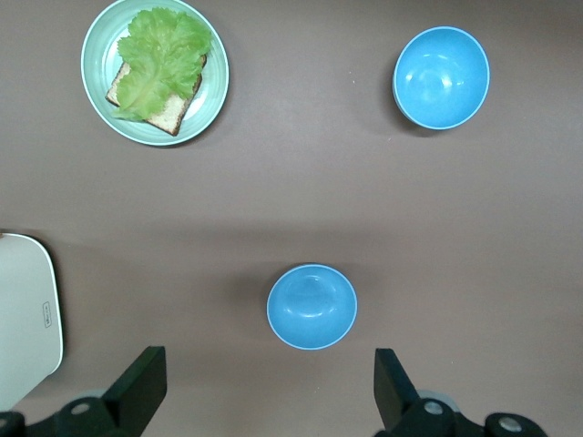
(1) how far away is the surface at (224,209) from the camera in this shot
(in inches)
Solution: Roughly 21.4 in.
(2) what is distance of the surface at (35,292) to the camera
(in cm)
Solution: Somewhere near 49.0 cm.
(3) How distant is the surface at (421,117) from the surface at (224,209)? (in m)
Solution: Estimated: 0.324 m.
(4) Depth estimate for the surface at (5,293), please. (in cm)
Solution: It's roughly 43.1 cm from the lens.
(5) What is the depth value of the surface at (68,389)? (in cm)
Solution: Depth: 58.0 cm.
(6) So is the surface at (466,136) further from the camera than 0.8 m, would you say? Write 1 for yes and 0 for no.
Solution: 0
